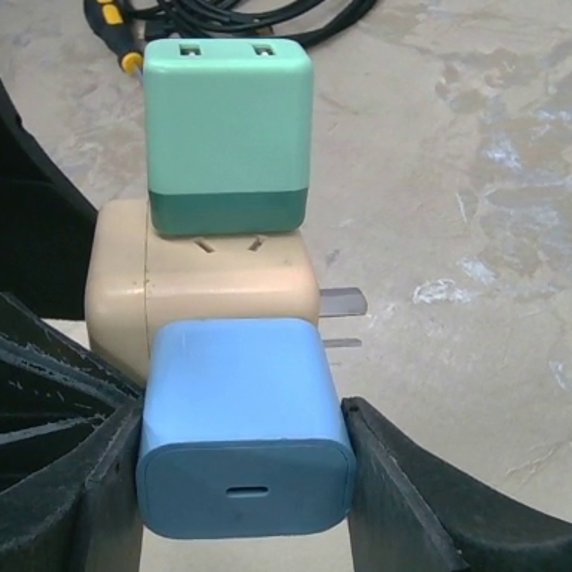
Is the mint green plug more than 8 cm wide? No
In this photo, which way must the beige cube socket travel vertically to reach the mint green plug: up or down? up
